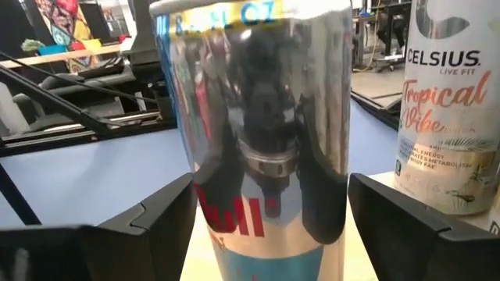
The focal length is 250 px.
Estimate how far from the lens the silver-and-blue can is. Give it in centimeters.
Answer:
The silver-and-blue can sits about 6.9 cm away.
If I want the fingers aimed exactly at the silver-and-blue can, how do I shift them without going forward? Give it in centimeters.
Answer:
Translate 0.9 cm to the left and 3.2 cm up.
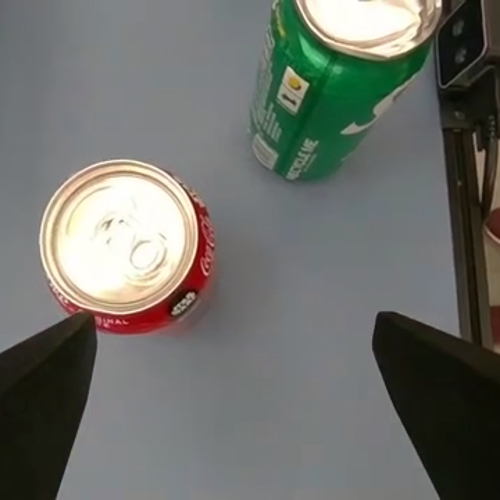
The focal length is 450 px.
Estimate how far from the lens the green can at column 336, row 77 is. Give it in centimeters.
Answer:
The green can at column 336, row 77 sits about 17.2 cm away.
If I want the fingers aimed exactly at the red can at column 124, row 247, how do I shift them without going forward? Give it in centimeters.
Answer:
Translate 3.3 cm to the left and 0.6 cm up.
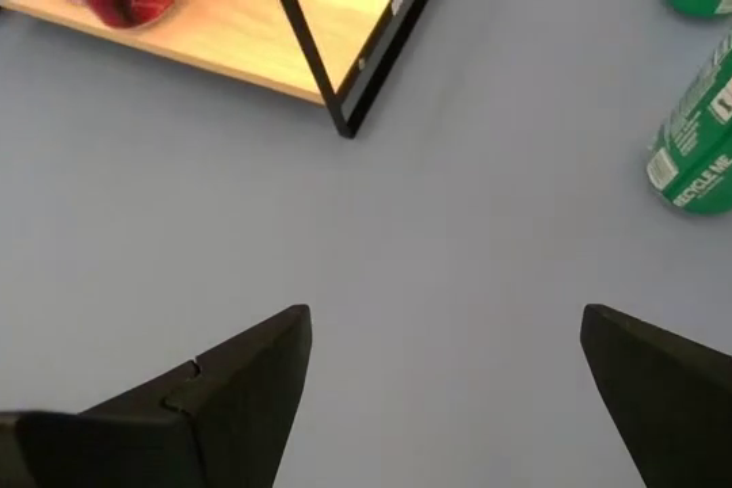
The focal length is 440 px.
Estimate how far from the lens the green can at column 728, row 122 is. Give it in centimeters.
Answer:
The green can at column 728, row 122 sits about 19.7 cm away.
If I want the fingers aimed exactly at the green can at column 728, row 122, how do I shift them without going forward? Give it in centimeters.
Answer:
Translate 13.6 cm to the right and 4.2 cm up.
